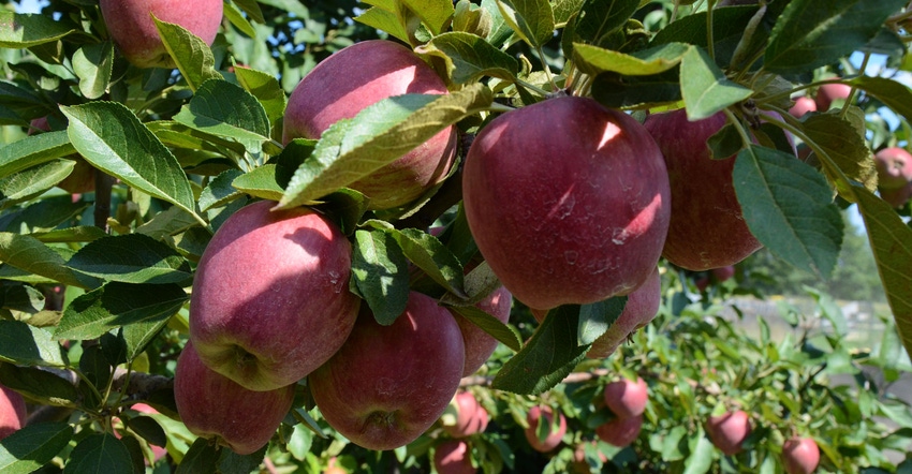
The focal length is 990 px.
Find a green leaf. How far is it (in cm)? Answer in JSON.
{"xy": [379, 139], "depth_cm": 34.2}
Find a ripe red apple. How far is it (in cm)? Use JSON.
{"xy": [568, 202], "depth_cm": 37.0}
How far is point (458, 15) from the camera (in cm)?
46.1
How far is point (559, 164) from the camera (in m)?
0.372
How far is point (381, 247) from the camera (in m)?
0.442
